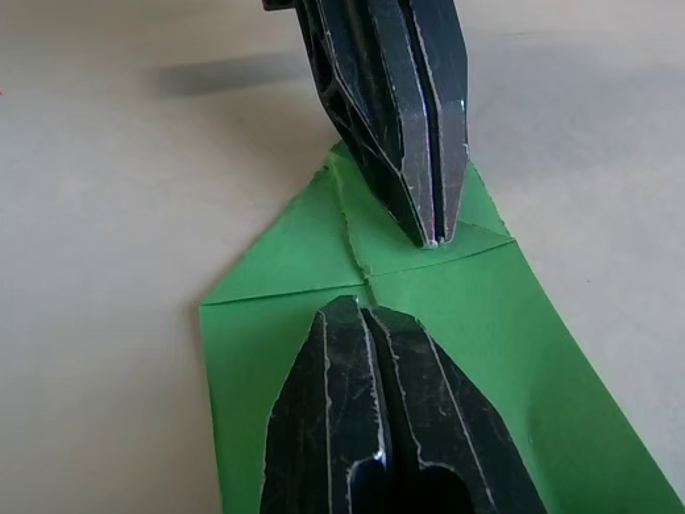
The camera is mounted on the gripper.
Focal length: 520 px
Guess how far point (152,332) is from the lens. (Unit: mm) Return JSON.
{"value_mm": 103}
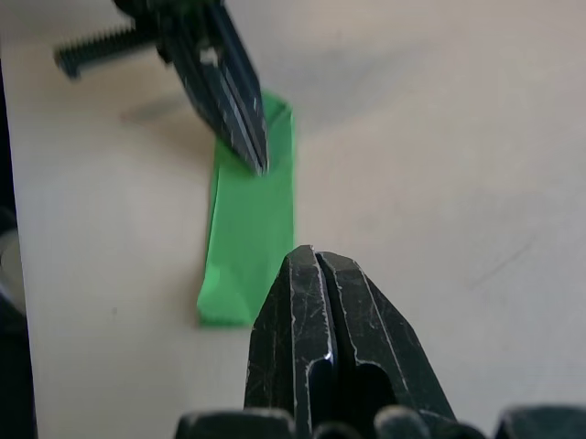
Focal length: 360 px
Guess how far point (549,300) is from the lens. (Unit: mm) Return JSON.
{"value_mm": 123}
